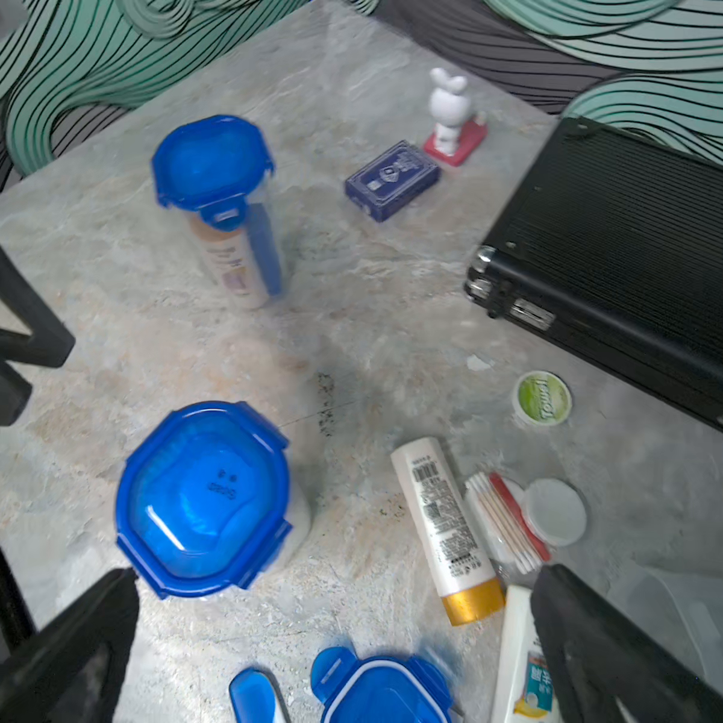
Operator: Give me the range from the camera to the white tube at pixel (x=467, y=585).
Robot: 0.284 meters
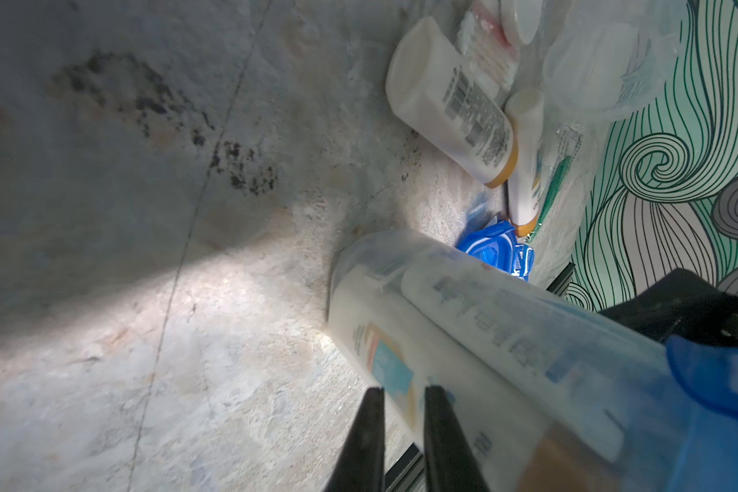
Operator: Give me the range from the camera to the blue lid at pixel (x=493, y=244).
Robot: 0.254 meters
